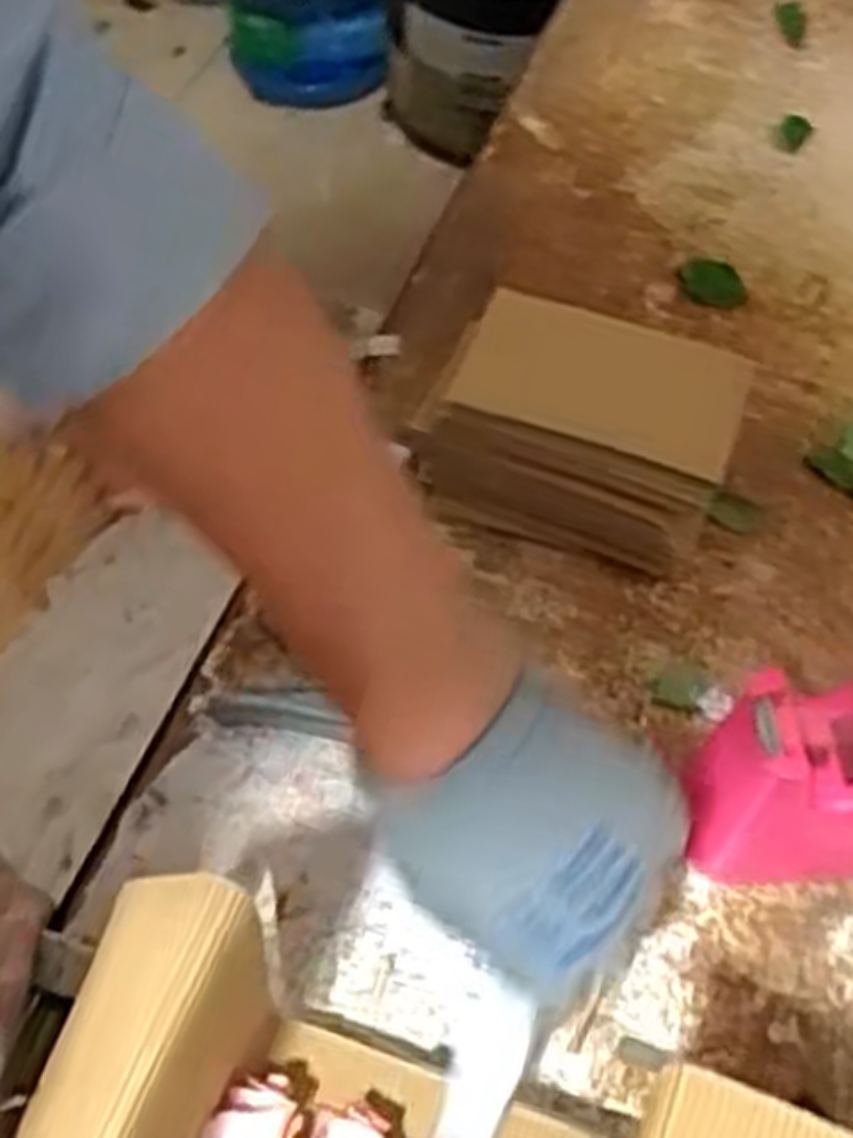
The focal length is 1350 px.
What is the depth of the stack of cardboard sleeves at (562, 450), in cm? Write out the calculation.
Edge pixels: (436, 389), (727, 474)
True size ≈ 15.3 cm
Size in pixels = √((727 − 436)² + (474 − 389)²) = 303 px
Depth = focal length × true size / size in pixels = 1350 × 15.3 / 303 = 68.2 cm
